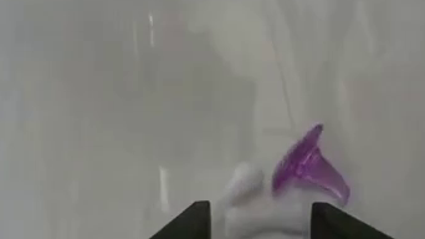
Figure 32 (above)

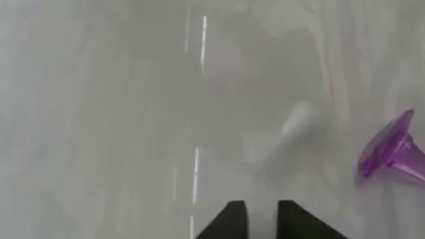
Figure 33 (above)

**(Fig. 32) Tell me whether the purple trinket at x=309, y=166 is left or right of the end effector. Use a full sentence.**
Relative to the gripper, the purple trinket at x=309, y=166 is on the right.

